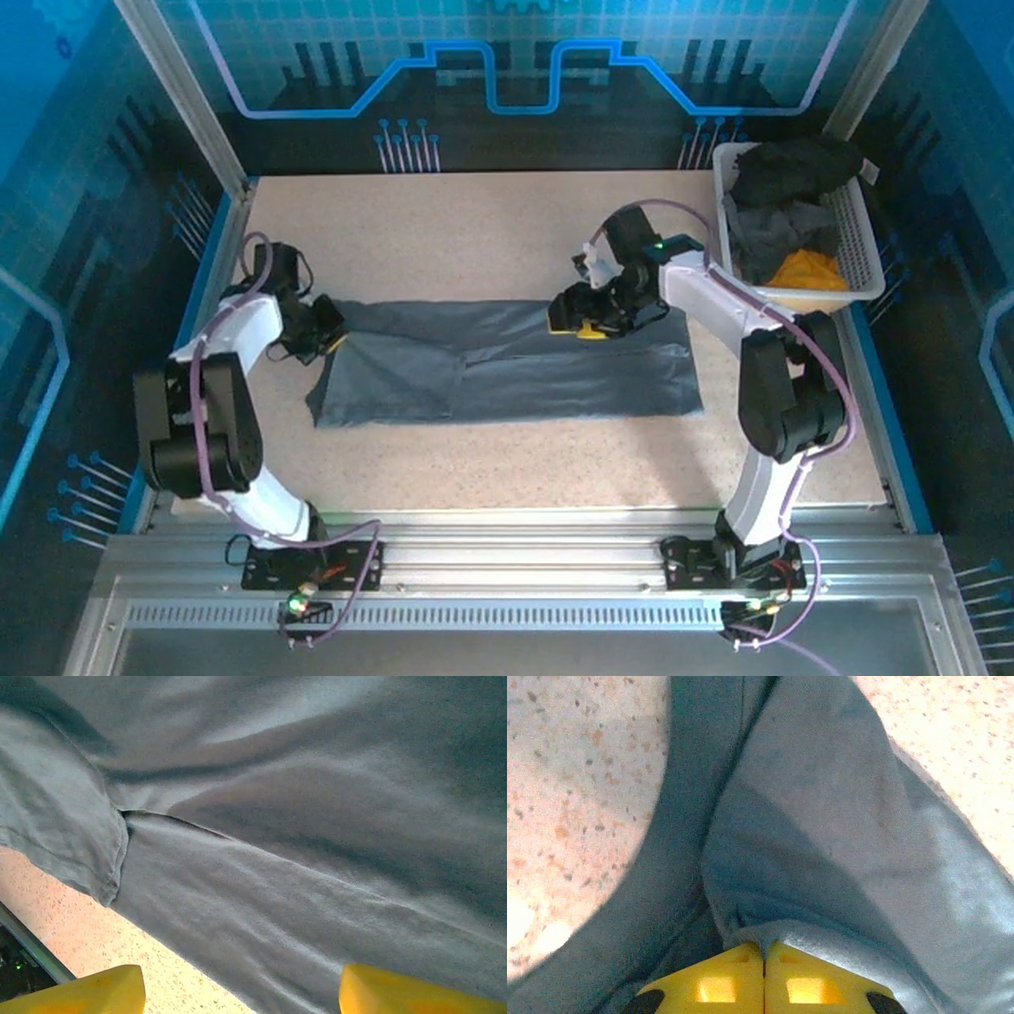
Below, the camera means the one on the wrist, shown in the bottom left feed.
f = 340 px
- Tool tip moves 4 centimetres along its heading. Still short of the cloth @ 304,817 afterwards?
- yes
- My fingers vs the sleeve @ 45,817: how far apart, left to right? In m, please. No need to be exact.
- Best guess: 0.19 metres to the left.
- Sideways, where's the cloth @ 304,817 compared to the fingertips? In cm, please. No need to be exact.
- Should be 3 centimetres to the right.
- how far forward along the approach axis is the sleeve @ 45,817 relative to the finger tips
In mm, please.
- Estimated 240 millimetres.
